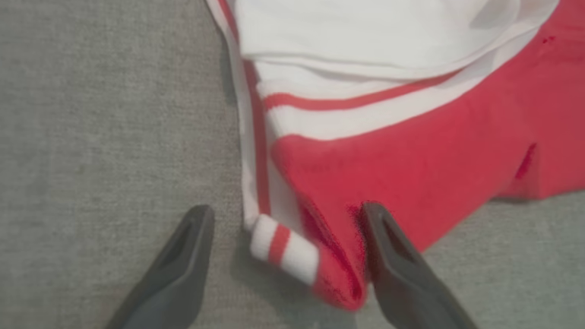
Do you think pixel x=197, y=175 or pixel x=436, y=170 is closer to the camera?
pixel x=197, y=175
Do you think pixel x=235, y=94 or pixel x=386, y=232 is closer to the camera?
pixel x=386, y=232
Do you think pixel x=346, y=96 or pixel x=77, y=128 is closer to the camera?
pixel x=77, y=128
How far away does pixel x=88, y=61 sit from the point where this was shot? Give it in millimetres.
109
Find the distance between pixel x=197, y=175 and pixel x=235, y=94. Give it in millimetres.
31
